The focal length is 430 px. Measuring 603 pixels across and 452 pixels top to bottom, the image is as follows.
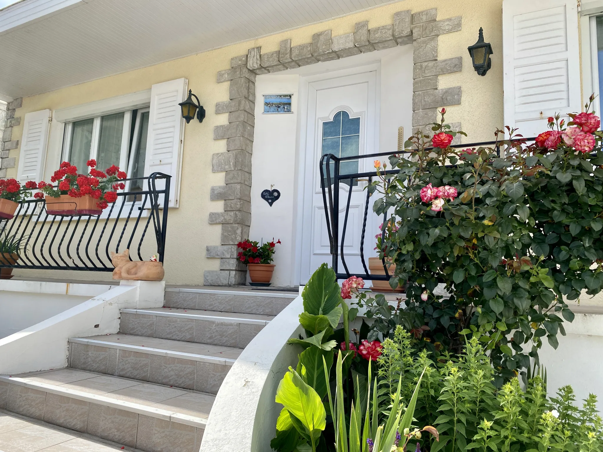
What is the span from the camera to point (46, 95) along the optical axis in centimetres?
598

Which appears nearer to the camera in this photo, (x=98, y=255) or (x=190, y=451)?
(x=190, y=451)

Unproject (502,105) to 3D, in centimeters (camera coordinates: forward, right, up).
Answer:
(330, 154, 93)

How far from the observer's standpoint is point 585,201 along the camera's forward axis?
1615 millimetres

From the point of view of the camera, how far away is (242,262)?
432cm

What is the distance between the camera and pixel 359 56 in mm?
4164

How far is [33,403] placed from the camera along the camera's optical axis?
2.26m

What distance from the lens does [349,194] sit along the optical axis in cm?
257

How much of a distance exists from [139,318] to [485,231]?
2352 mm

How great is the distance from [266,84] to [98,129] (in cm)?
255

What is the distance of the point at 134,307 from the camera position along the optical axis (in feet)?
10.4

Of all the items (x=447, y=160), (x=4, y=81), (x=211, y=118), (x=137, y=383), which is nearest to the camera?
(x=137, y=383)

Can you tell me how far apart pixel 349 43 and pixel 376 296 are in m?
2.76

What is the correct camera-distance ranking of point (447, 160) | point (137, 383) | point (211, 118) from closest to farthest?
point (137, 383), point (447, 160), point (211, 118)

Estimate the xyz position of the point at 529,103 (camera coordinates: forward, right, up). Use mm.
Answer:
(3080, 1633, 879)

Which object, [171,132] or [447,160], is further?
[171,132]

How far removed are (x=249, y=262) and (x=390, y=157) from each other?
8.25 feet

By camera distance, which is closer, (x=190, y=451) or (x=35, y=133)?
(x=190, y=451)

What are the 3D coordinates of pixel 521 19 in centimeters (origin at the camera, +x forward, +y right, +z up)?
(319, 164, 153)

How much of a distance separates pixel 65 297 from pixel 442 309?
3.08m

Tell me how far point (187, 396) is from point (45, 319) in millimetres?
2278

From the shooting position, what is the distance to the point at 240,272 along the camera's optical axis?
433cm

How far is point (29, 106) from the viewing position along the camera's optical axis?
20.1 ft
